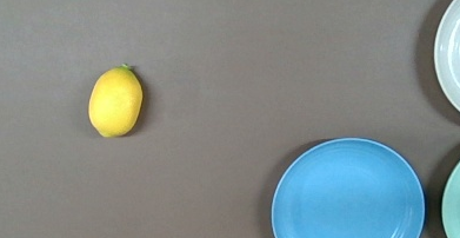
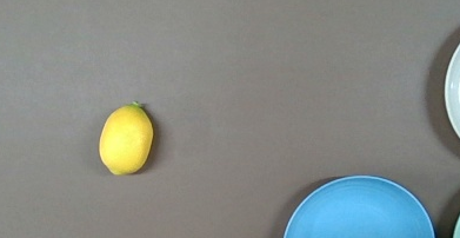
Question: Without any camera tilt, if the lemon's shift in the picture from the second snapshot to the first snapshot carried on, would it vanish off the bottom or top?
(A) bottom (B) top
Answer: (B)

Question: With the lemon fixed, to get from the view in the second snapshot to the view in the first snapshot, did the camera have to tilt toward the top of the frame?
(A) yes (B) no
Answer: (B)

